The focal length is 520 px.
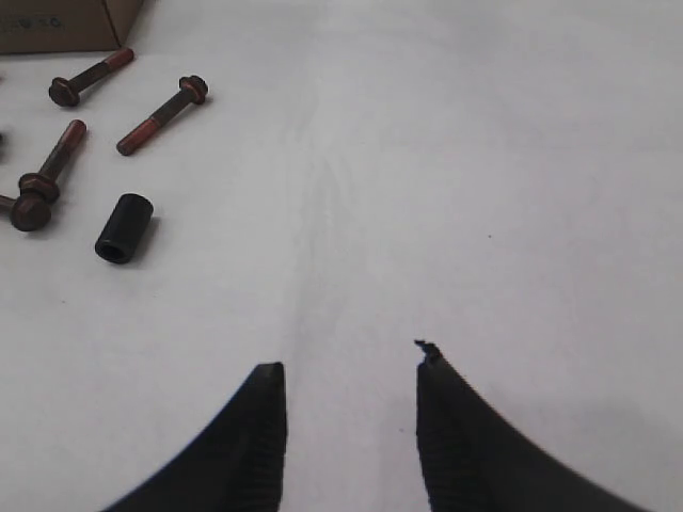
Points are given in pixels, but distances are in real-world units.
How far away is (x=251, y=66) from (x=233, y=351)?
0.251m

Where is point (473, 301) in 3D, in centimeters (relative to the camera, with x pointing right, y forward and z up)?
(6.2, 25.7, -3.3)

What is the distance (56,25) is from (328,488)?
385 mm

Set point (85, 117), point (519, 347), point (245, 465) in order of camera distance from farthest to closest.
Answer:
point (85, 117) > point (519, 347) > point (245, 465)

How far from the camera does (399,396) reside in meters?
0.223

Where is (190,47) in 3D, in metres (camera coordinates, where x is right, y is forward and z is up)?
(-0.126, 0.426, 0.151)

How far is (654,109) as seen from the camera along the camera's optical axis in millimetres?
372

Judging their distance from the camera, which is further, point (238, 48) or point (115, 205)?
point (238, 48)

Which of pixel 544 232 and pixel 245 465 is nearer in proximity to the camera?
pixel 245 465

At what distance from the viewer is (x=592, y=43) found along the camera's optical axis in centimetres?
43.7

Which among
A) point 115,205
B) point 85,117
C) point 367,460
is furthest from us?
point 85,117

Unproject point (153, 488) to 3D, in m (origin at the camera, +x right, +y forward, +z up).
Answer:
(-0.026, 0.071, -0.034)

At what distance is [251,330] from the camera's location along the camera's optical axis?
245 millimetres

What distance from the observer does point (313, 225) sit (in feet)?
0.955

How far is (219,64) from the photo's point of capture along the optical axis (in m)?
0.408

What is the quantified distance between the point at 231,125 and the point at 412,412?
227 millimetres

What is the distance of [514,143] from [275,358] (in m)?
0.214

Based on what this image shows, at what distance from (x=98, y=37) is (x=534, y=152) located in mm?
336

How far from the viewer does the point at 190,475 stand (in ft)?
0.242

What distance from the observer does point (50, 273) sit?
26.6 cm

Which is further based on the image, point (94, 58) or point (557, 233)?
point (94, 58)

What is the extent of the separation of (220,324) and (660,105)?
0.340 meters

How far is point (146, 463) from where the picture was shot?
0.669 ft
